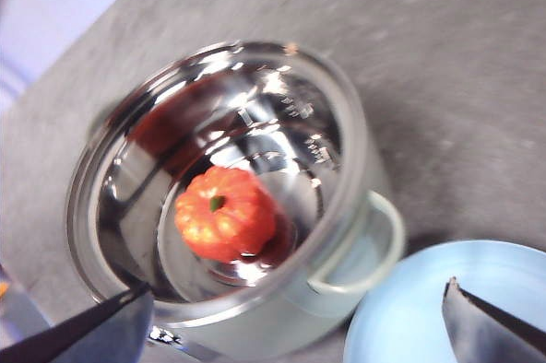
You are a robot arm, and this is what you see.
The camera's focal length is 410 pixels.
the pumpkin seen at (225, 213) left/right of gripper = Left.
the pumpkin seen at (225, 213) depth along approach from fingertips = 18 centimeters.
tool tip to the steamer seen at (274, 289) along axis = 9 centimeters.
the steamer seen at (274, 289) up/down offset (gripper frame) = 6 centimeters down.
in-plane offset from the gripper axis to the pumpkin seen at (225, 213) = 6 centimeters left, 4 centimeters down.
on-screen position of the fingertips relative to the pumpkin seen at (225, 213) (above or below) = Below.
